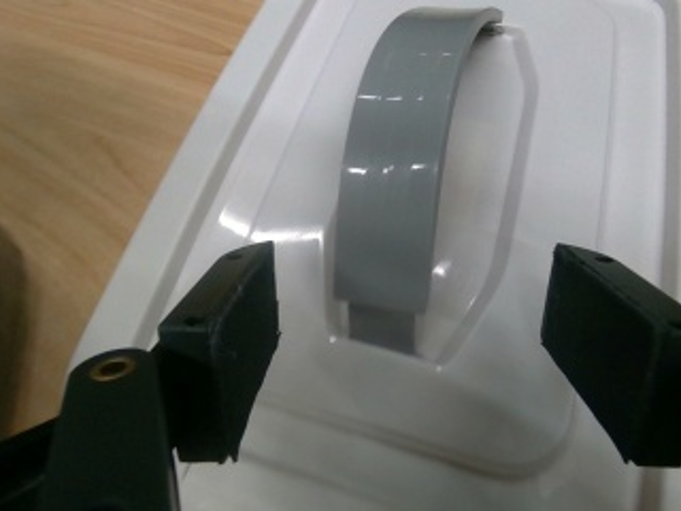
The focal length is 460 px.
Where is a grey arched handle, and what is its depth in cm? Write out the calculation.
Location: (392, 165)
Edge pixels: (346, 153), (438, 177)
Apparent span = √((438 − 346)² + (177 − 153)²) = 95 px
Real span ≈ 2.3 cm
Distance = focal length × real span / apparent span = 460 × 2.3 / 95 = 11.1 cm
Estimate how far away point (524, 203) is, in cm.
13.7
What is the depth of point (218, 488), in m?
0.114
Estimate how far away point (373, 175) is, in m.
0.107
